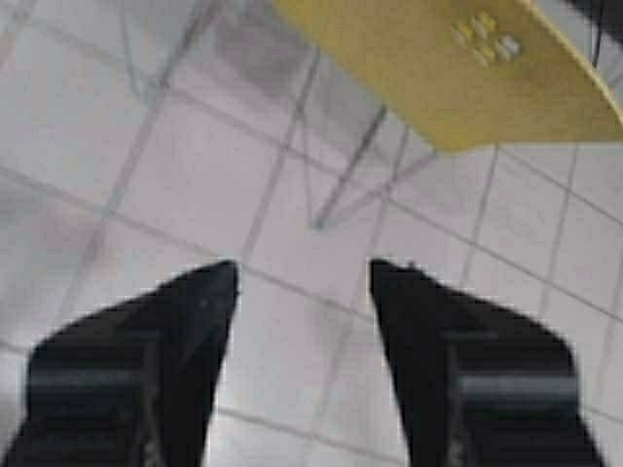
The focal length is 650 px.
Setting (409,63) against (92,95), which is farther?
(92,95)

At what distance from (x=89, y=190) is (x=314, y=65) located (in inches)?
21.26

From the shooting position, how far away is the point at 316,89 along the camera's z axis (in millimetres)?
1386

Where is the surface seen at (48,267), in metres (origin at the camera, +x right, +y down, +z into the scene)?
(-0.478, 0.030, 1.170)

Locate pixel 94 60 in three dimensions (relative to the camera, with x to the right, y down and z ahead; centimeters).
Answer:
(-41.1, -35.7, 122.1)

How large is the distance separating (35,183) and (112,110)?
0.199 meters

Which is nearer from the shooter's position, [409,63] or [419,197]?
[409,63]

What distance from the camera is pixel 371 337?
1.357m

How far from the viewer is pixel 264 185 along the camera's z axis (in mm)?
1321

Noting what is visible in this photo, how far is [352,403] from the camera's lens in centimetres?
132.6

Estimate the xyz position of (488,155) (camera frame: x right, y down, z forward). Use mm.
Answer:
(412, -226, 1539)

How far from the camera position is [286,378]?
4.161 feet

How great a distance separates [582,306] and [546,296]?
124mm

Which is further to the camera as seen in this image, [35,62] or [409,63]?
[35,62]

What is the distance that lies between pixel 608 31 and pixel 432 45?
4.329 feet

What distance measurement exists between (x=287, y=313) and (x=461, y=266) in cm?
44.7

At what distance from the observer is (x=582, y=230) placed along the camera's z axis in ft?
5.444

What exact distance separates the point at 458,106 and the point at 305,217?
1.650 feet

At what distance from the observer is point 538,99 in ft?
2.492

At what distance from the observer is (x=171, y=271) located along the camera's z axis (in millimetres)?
1245

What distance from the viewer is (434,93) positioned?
2.935 ft
